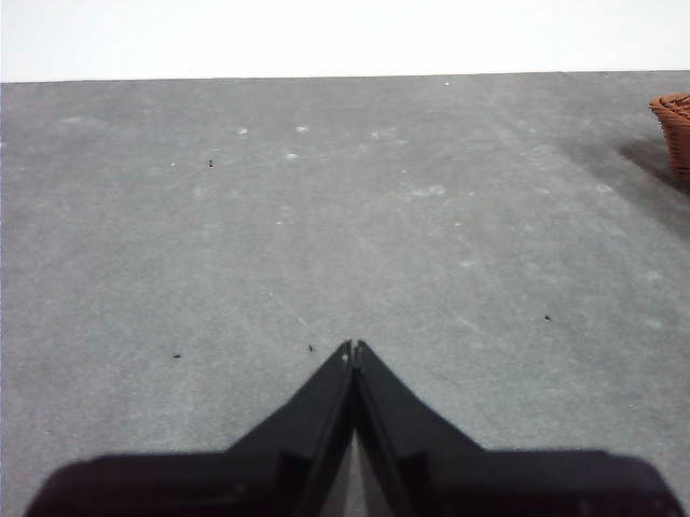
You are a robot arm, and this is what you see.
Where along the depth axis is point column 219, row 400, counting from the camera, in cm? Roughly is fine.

25 centimetres

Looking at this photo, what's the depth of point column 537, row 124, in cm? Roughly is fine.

58 centimetres

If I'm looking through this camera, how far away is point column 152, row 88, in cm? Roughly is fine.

64 centimetres

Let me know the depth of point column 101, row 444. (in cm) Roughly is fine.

23 centimetres

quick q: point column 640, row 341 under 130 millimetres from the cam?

no

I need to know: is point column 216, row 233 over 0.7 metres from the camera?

no

